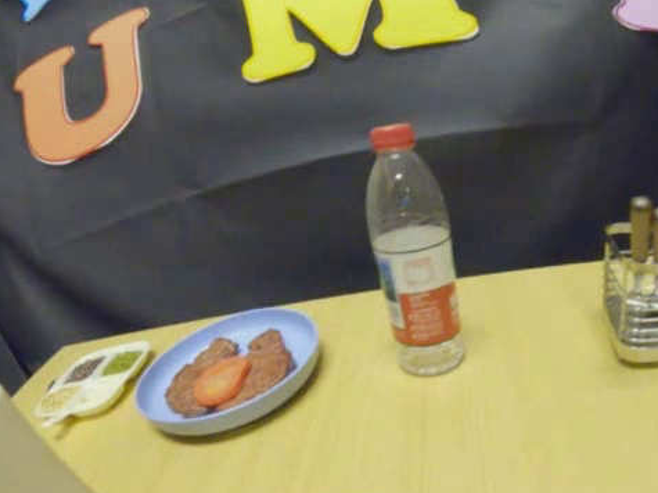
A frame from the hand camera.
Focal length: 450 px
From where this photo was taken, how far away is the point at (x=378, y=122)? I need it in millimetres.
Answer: around 663 mm
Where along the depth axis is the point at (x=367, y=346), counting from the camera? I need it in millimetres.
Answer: around 462 mm
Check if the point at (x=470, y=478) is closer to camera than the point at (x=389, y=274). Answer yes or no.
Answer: yes
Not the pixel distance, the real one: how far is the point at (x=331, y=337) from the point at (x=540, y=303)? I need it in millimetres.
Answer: around 243 mm
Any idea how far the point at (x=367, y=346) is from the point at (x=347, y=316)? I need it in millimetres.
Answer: around 92 mm
